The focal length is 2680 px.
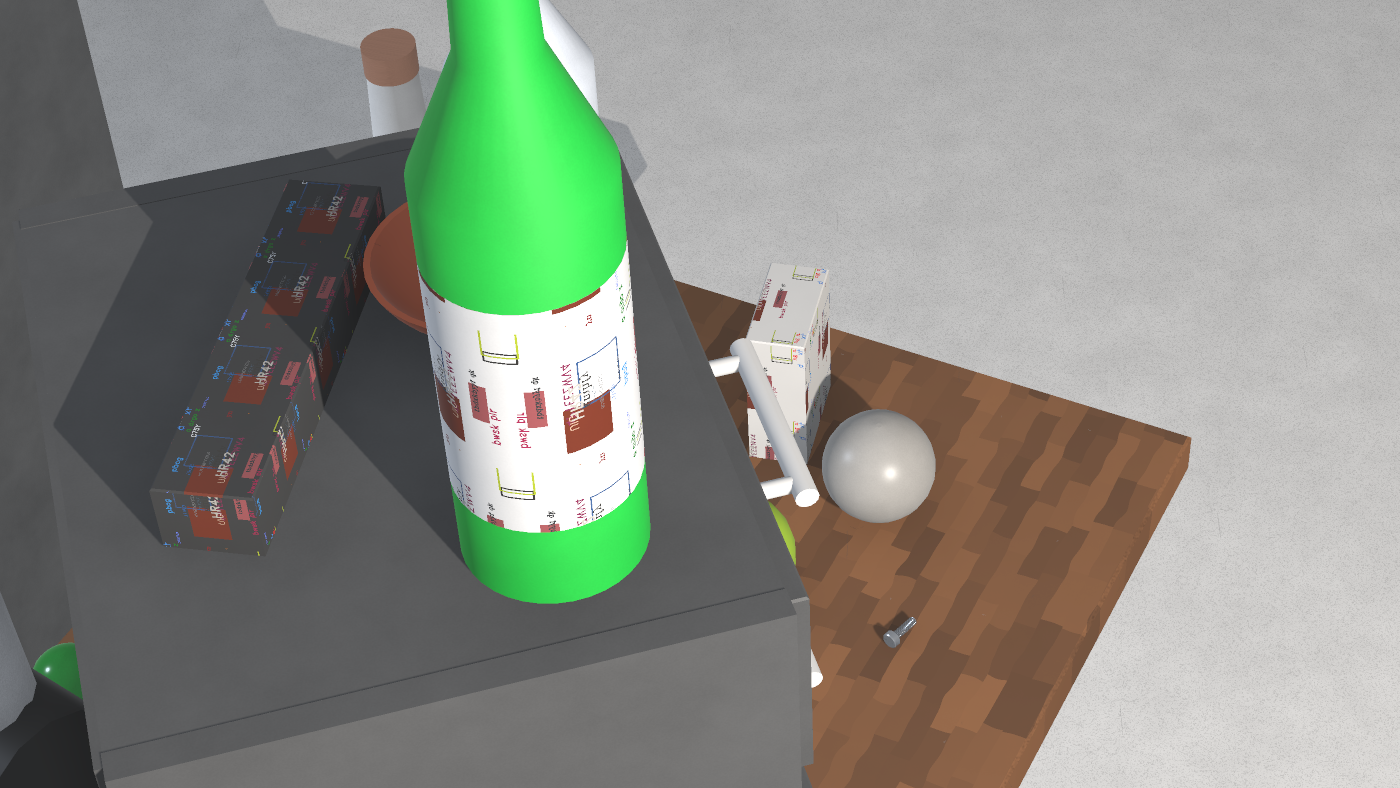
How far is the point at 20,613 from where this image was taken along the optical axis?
2034 millimetres

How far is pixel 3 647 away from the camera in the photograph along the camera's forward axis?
120.6 centimetres

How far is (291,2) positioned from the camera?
3294 millimetres

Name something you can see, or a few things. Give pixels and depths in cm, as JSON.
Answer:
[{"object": "ball", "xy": [878, 466], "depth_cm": 154.3}]

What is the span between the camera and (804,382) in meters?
1.580

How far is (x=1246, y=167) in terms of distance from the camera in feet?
9.778

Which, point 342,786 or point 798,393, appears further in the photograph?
point 798,393

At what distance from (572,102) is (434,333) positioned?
0.108 m

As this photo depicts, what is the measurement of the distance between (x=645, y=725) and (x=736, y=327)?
69.3 cm

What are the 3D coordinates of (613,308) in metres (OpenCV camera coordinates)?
(-0.031, -0.031, 0.961)

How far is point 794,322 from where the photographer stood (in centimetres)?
157.7

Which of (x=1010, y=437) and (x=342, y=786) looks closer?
(x=342, y=786)

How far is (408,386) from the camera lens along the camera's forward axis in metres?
1.135

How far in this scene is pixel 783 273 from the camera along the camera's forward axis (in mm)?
1609

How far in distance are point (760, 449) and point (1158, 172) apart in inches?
57.52

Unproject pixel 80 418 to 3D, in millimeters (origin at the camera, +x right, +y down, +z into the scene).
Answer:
(-261, 10, 1129)

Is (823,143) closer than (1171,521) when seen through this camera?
No

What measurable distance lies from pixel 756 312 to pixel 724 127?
4.959ft
